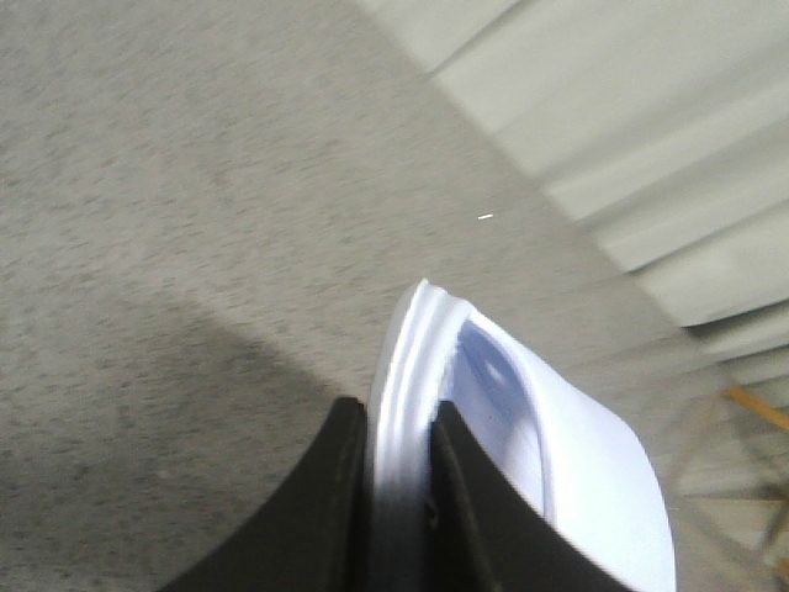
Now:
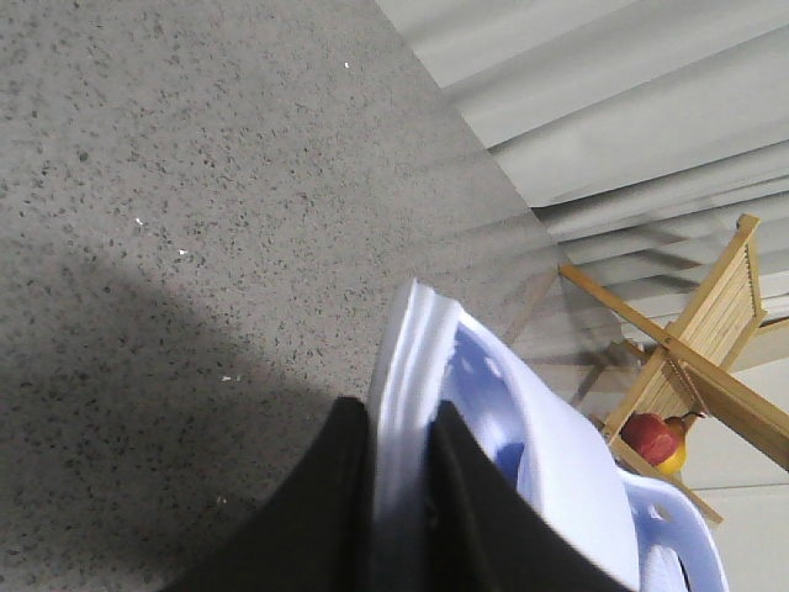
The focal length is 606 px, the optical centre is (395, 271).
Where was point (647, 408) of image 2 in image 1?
out of view
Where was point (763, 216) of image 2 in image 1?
out of view
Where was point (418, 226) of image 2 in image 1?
[564, 357]
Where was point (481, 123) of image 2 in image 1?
[619, 249]
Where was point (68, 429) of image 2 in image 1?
hidden
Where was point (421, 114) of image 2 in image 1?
[557, 248]
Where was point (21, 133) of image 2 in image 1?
[245, 314]
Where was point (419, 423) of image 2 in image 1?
moved
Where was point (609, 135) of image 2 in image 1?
[761, 250]
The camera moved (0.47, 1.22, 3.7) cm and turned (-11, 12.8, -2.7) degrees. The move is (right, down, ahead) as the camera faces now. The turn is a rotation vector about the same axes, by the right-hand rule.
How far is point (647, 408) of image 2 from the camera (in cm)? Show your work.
Same point in image 1: out of view, so can't triangulate
Depth ≈ 87.9 cm
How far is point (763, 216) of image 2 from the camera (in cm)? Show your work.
Same point in image 1: out of view, so can't triangulate
Depth ≈ 94.2 cm
